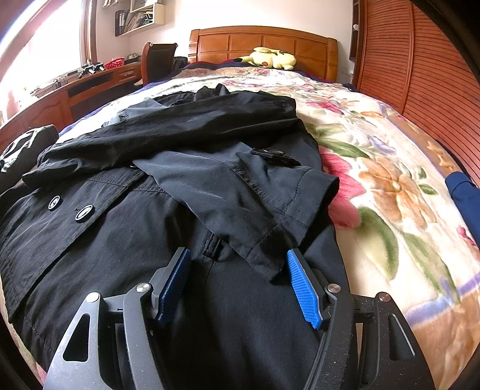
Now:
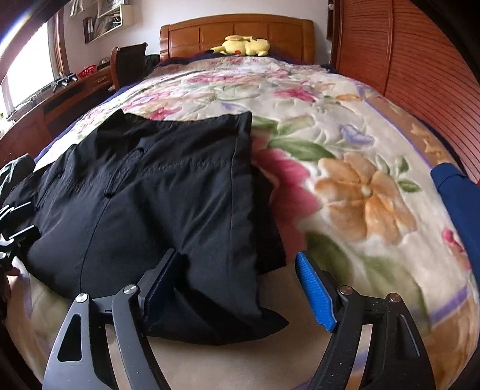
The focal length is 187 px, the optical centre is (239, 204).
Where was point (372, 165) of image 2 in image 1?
[398, 168]
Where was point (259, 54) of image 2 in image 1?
[285, 68]
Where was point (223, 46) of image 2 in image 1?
[251, 57]
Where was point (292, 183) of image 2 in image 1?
[339, 171]
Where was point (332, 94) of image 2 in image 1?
[357, 110]
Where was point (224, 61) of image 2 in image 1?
[252, 70]
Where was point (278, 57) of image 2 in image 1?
[303, 73]
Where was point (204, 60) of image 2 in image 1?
[232, 68]
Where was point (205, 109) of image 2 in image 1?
hidden
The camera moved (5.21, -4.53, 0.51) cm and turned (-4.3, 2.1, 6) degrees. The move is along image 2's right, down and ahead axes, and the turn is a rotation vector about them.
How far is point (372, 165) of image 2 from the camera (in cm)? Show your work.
In image 1: (398, 168)
Lens distortion: too large to triangulate
Depth ≈ 22.0 cm
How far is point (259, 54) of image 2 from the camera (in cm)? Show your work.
In image 1: (285, 68)
Lens distortion: too large to triangulate
Depth ≈ 105.7 cm
